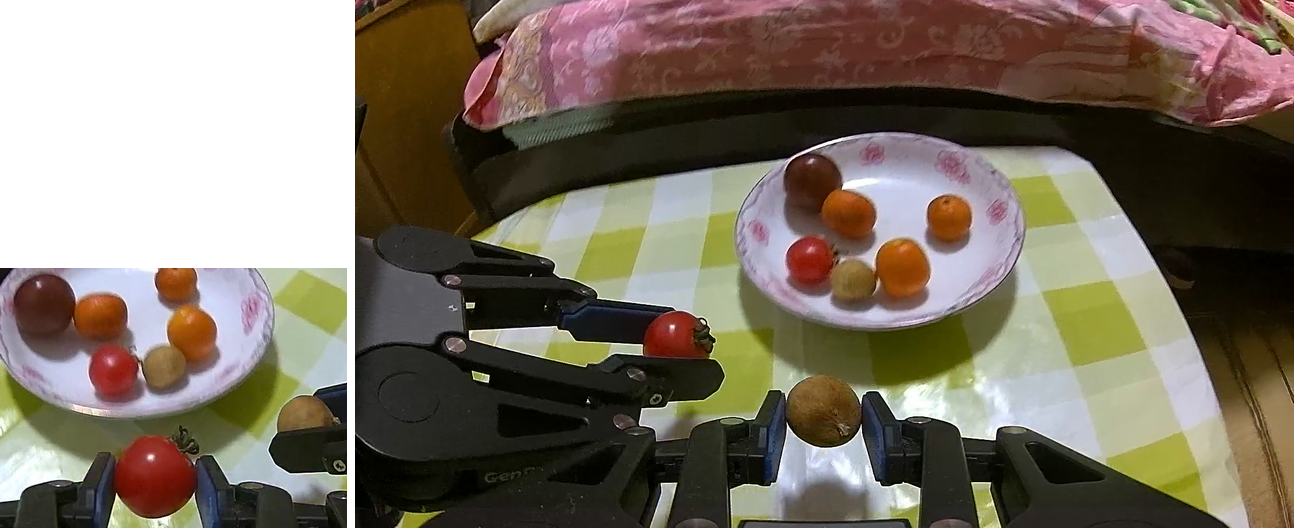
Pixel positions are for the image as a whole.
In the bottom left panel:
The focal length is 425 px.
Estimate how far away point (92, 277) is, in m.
0.326
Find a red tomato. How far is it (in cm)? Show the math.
Pixel: (155, 475)
Edge pixels: (149, 435), (167, 515)
Span in the image = sqrt((167 - 149)^2 + (515 - 435)^2) = 82 px
True span: about 2.9 cm
Distance = focal length * true span / span in the image = 425 * 2.9 / 82 = 15.0 cm
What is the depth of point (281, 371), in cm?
27.9
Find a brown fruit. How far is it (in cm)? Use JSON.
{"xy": [304, 415], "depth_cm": 17.2}
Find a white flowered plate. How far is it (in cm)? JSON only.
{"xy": [226, 278], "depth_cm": 30.8}
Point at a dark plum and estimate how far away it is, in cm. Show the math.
Pixel: (44, 304)
Edge pixels: (44, 273), (44, 337)
Span in the image = 337 - 273 = 64 px
True span: about 4.1 cm
Distance = focal length * true span / span in the image = 425 * 4.1 / 64 = 27.2 cm
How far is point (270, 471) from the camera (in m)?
0.231
